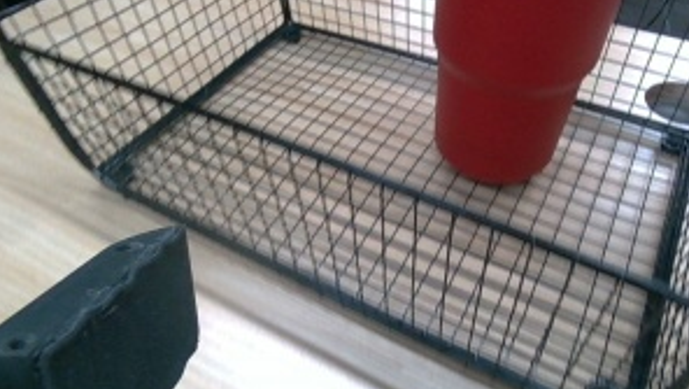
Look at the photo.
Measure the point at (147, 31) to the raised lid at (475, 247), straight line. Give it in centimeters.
Not in frame.
Roughly how far is the point at (392, 112) from the point at (317, 252) in the actual scene, in centimeters?
12.3
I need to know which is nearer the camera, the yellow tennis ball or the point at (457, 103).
No yellow tennis ball visible.
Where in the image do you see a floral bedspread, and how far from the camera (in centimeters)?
Not visible.
